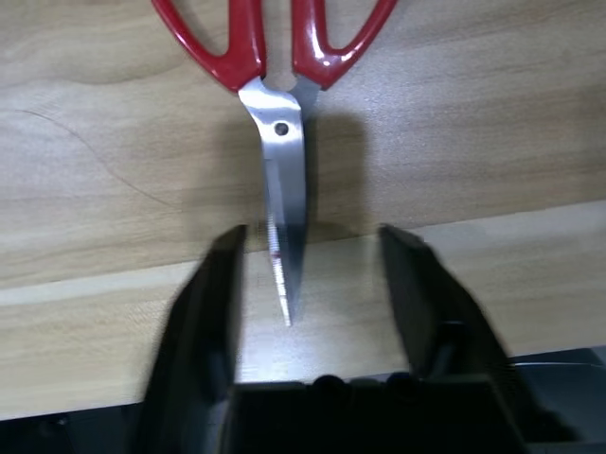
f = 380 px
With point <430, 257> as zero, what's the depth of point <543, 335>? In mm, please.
45 millimeters
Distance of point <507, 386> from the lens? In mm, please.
72 millimeters
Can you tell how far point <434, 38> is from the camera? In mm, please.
124 millimeters
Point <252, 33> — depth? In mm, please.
119 millimeters
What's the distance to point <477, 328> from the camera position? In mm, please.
83 millimeters
